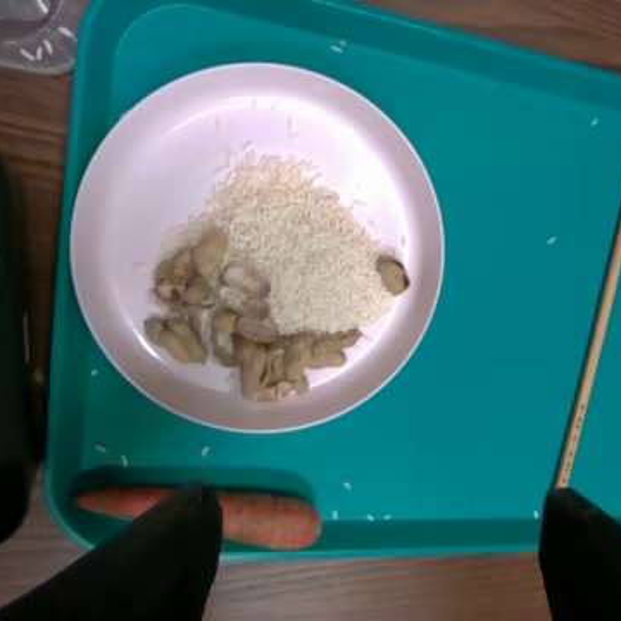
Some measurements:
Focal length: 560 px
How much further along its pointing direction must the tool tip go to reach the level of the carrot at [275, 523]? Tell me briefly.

Roughly 15.1 cm.

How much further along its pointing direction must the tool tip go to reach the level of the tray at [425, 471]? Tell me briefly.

Roughly 19.9 cm.

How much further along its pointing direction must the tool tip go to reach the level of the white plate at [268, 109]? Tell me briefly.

Roughly 23.0 cm.

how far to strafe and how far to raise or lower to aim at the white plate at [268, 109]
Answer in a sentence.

The offset is 5.8 cm to the left and 3.9 cm up.

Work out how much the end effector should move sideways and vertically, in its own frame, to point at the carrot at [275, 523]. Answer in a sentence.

To line the gripper up with the carrot at [275, 523] in its own frame, it should move 5.8 cm to the left and 16.4 cm down.

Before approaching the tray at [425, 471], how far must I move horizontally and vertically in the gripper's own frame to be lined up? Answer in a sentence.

To line the gripper up with the tray at [425, 471] in its own frame, it should move 2.7 cm to the right and 17.0 cm down.

